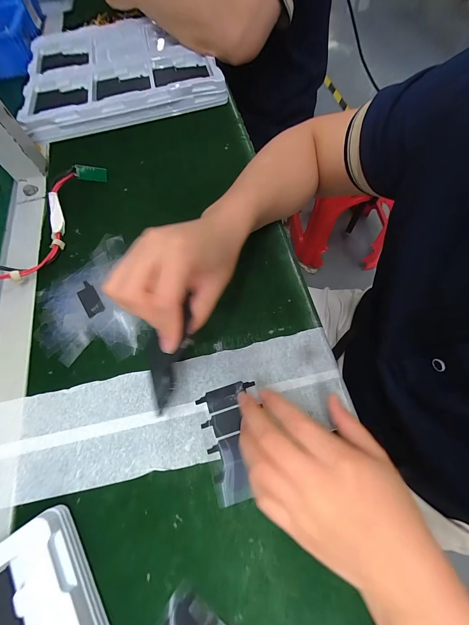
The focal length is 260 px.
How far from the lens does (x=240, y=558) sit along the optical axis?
0.637 ft

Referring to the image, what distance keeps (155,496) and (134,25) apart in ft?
2.41

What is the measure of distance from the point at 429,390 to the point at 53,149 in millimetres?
591

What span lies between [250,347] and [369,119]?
0.785ft

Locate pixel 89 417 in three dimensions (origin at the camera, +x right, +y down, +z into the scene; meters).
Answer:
(-0.135, 0.097, 0.244)

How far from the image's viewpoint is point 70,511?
21.2 cm

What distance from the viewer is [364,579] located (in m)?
0.15

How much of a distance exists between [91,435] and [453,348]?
0.33 metres

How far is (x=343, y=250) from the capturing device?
1.11 m

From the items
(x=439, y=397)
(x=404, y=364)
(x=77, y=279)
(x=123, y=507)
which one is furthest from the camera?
(x=77, y=279)

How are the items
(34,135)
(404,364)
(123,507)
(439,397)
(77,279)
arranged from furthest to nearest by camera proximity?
(34,135), (77,279), (404,364), (439,397), (123,507)

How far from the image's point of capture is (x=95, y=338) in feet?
0.90

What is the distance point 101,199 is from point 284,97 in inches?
21.25

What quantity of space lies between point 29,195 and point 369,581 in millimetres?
521

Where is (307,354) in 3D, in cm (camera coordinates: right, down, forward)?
(7.0, 4.1, 25.2)

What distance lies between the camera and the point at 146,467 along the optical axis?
0.733 feet

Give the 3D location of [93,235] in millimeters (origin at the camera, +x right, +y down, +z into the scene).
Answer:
(-179, -98, 333)

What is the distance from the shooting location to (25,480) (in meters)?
0.23

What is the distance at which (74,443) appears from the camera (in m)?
0.23

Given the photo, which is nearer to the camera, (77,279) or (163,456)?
(163,456)

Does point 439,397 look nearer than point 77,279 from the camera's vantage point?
Yes

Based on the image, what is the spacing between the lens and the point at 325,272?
1191 mm

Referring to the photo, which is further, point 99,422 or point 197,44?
point 197,44
